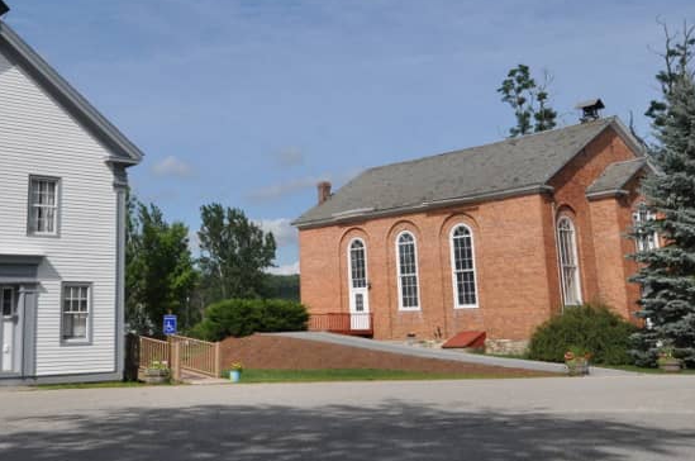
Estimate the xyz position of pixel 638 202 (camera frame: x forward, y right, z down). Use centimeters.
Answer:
(3611, 1181, -126)

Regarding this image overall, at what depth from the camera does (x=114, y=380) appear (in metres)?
23.1

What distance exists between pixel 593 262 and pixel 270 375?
51.6 ft

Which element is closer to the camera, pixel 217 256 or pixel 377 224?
pixel 377 224

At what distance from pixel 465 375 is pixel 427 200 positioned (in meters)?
12.3

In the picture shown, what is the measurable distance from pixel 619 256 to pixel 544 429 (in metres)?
24.2

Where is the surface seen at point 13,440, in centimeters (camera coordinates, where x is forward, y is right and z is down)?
(1029, -418, 263)

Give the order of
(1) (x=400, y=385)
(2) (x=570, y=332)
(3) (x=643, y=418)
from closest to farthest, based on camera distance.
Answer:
1. (3) (x=643, y=418)
2. (1) (x=400, y=385)
3. (2) (x=570, y=332)

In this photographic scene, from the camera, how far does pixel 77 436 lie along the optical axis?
10.7 metres

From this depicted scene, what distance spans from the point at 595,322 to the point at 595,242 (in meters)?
6.49

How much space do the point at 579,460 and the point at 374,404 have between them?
6785 millimetres

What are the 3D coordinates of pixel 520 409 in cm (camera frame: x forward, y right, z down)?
(1475, 283, 295)

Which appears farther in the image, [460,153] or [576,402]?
[460,153]

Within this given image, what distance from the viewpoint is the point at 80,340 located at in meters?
22.5

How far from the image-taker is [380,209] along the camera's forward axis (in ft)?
126

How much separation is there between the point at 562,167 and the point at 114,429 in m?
26.1

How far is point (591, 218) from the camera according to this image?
117 ft

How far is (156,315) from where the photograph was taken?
1524 inches

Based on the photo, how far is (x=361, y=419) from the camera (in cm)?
1312

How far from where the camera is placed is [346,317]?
1551 inches

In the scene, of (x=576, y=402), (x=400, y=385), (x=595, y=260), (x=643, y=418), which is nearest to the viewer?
(x=643, y=418)

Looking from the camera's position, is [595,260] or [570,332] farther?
[595,260]

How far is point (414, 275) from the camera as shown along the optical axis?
3753 cm
